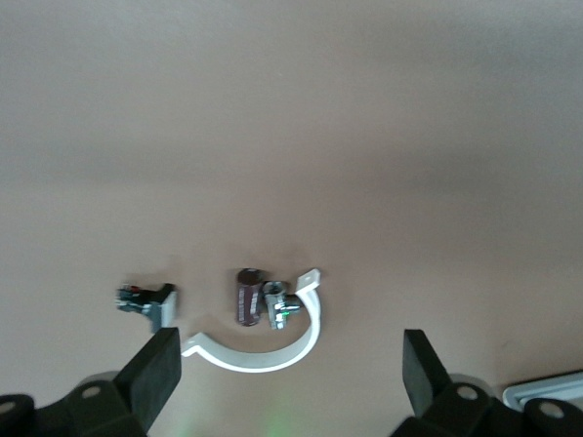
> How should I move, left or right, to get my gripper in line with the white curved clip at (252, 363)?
left
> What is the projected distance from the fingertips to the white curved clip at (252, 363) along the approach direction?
roughly 29.5 centimeters
